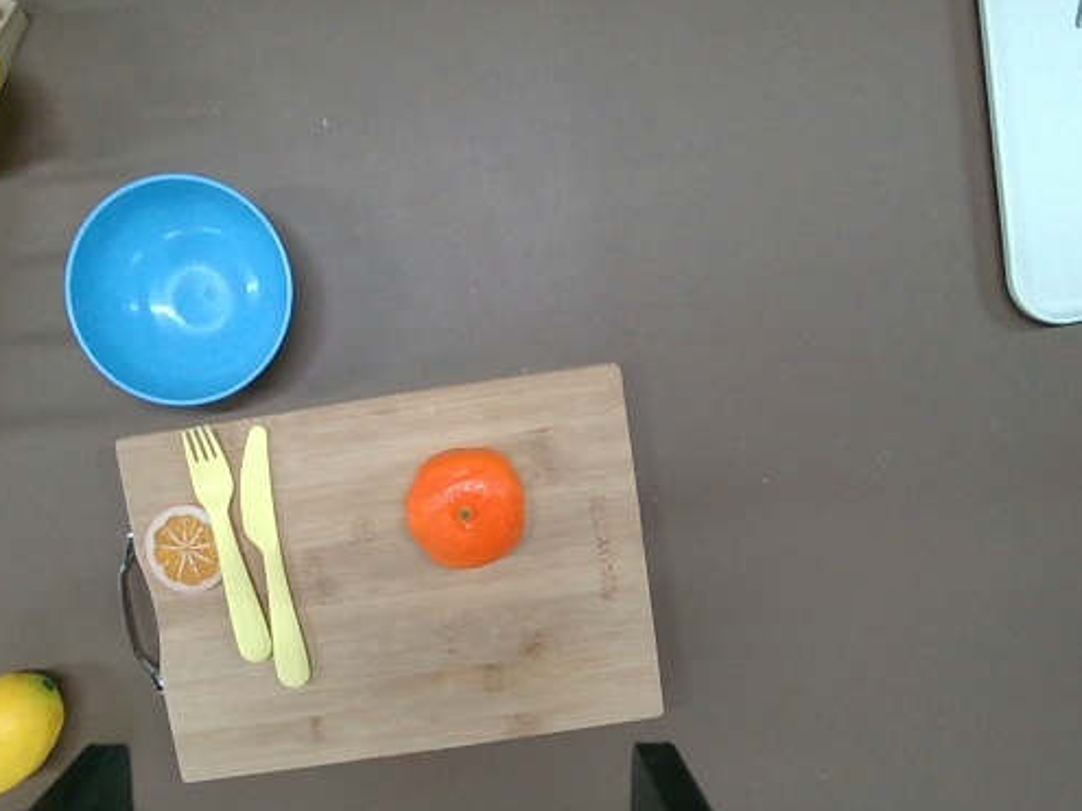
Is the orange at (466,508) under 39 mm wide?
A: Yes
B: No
B
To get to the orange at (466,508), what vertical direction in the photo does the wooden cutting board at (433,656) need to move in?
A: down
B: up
B
